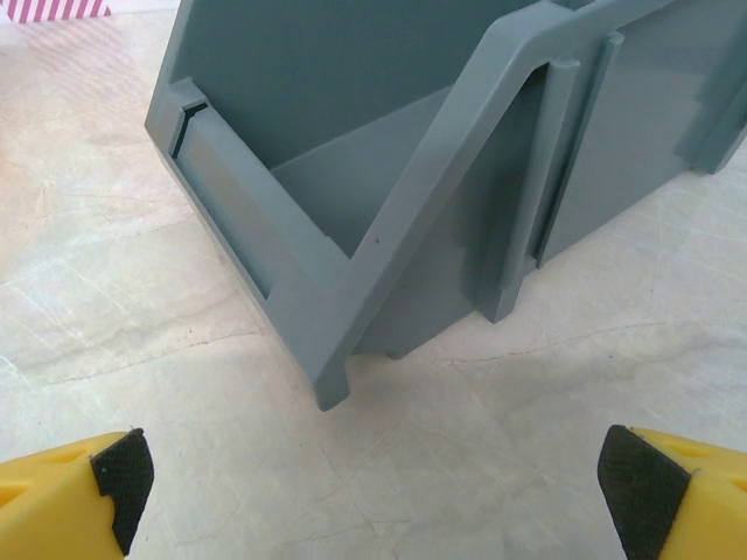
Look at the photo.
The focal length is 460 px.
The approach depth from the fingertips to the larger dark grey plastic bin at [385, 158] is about 17.9 cm.
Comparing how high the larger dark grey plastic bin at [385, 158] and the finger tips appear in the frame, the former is higher.
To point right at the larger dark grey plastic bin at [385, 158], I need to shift 0.7 cm to the right and 2.4 cm up.
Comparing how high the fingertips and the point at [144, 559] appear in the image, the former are higher.
